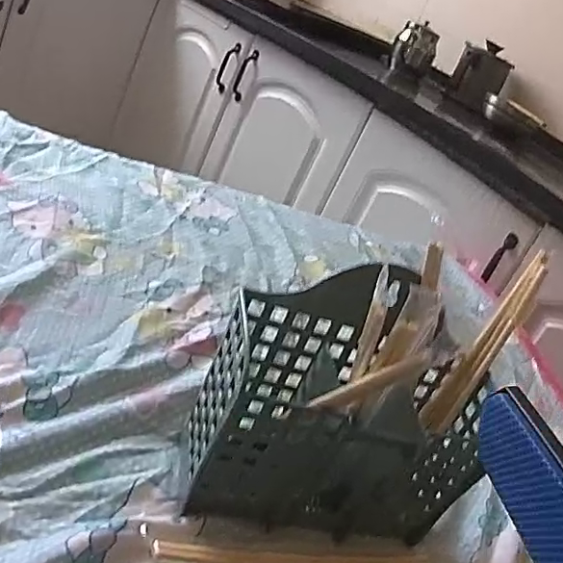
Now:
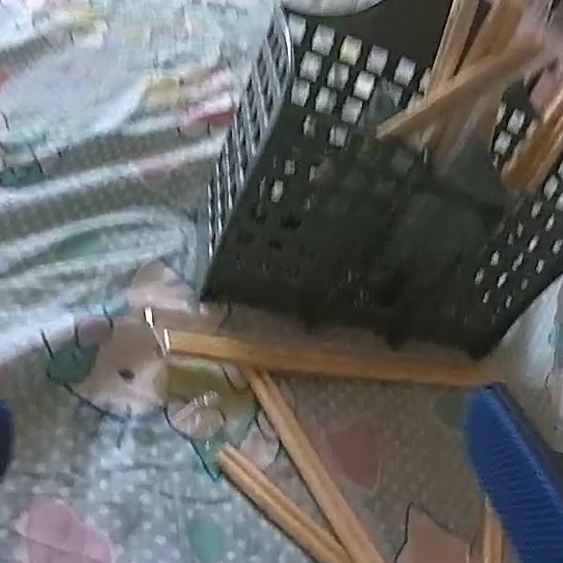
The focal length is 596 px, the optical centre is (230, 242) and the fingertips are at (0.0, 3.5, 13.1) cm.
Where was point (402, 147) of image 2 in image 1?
[331, 413]
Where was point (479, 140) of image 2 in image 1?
[395, 398]
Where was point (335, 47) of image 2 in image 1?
[288, 319]
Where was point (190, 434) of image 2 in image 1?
out of view
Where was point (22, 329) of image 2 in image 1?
[49, 538]
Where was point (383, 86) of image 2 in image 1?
[327, 345]
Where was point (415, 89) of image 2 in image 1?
[348, 355]
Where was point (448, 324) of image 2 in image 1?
[385, 522]
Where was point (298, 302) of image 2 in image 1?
[260, 511]
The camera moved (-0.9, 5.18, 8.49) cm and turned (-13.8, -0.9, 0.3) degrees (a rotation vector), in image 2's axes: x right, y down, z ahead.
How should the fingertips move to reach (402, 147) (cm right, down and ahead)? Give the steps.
In image 1: (331, 413)
Lens distortion: too large to triangulate
Depth by eye ≈ 22.0 cm
Right of the camera ≈ 6.6 cm
Down from the camera ≈ -3.6 cm
Offset = (right, down, depth) - fingertips = (6.6, -3.6, 22.0) - (0.0, 3.5, 13.1) = (6.6, -7.1, 8.9) cm
Between the fingers? no
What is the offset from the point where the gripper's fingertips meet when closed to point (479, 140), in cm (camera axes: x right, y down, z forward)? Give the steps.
In image 1: (395, 398)
Lens distortion: too large to triangulate
Depth by eye ≈ 26.6 cm
Right of the camera ≈ 12.0 cm
Down from the camera ≈ -4.9 cm
Offset = (right, down, depth) - fingertips = (12.0, -4.9, 26.6) - (0.0, 3.5, 13.1) = (12.0, -8.4, 13.5) cm
Between the fingers? no
